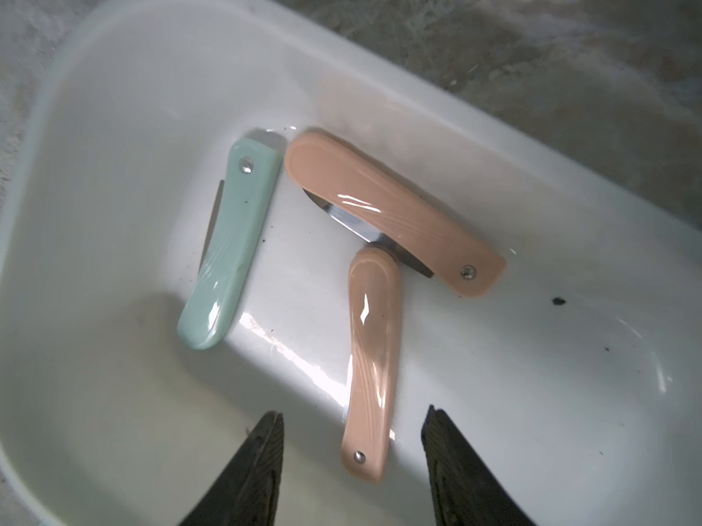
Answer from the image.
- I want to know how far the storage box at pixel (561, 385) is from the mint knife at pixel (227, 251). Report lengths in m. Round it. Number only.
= 0.16
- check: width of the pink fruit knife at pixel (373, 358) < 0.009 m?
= nope
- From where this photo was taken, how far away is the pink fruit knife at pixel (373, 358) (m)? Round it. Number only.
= 0.13
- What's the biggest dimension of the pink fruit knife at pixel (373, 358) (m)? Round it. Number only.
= 0.10
